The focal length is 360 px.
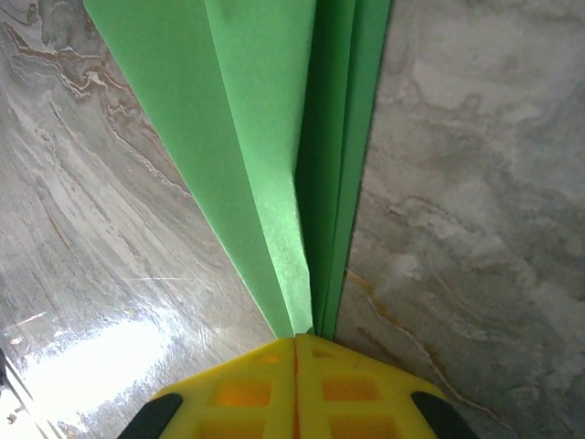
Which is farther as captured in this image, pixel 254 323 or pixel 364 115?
pixel 254 323

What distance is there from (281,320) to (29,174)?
0.157 metres

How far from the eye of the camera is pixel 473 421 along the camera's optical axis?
72 mm

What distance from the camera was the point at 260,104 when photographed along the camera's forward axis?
0.267ft

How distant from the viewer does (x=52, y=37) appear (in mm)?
130

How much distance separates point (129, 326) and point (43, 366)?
147 millimetres

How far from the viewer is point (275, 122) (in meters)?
0.080

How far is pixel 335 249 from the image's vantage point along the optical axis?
3.16 inches

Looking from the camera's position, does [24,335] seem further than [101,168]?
Yes

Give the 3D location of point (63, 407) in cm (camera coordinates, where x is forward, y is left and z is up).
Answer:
(23.9, 15.6, -12.7)

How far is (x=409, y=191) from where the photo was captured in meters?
0.068

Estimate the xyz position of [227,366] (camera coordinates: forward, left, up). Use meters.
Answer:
(0.075, 0.014, -0.031)

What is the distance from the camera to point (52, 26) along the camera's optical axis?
5.06 inches

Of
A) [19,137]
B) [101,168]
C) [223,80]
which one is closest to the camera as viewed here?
[223,80]

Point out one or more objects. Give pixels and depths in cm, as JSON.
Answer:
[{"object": "layered folds", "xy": [274, 137], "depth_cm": 8.1}]

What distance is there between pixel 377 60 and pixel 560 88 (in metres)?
0.029

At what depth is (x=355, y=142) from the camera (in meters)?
0.072

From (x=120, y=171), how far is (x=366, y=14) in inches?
3.88
